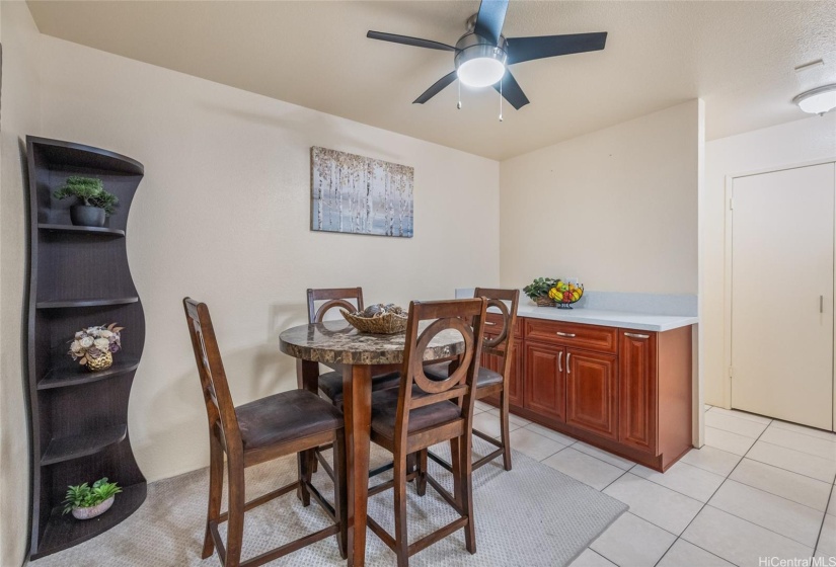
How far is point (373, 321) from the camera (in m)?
1.757
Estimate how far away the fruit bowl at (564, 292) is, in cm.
310.5
